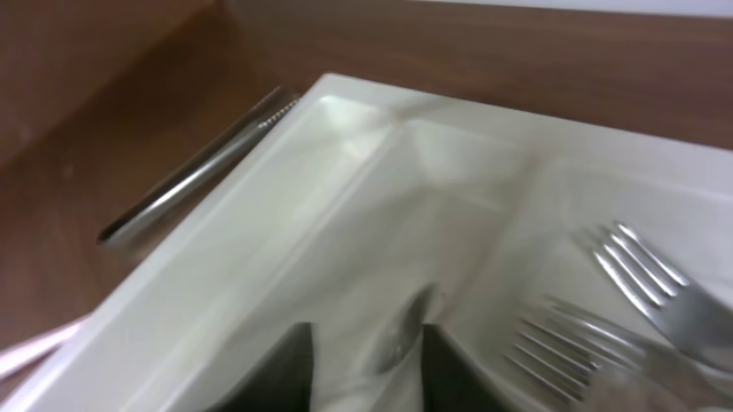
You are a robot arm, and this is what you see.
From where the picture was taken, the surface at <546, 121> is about 176 mm away.
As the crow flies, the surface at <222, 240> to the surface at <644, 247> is 233 mm.
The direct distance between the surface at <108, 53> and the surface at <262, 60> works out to 378 mm.
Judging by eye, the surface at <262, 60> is 467 mm from the camera.
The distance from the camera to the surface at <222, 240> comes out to 245 mm.
